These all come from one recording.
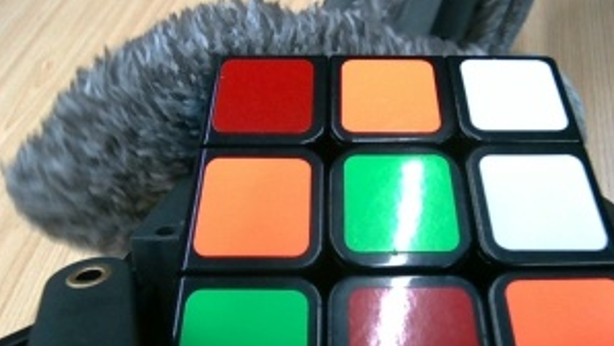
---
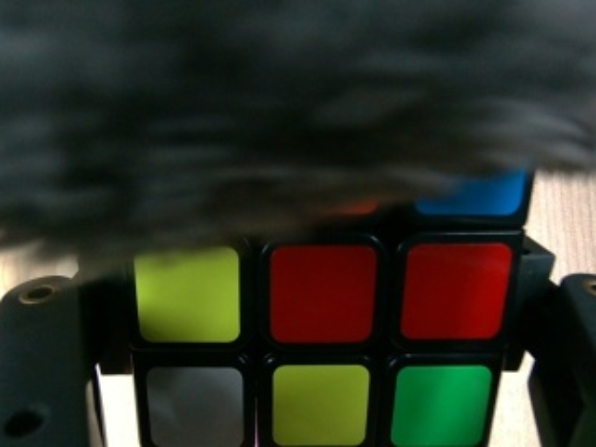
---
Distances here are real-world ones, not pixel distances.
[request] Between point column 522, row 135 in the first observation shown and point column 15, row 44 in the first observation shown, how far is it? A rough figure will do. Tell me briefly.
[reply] Looks like 43 cm.
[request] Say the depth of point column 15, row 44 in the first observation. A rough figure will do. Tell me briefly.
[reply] Depth: 39 cm.
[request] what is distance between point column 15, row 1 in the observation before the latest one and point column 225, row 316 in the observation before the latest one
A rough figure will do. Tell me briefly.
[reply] Straight line: 48 cm.
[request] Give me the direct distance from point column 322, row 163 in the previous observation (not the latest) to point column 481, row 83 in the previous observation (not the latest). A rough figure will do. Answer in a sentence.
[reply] I get 4 cm.
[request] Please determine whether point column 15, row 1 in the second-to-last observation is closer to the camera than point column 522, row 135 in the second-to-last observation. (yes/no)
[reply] No.
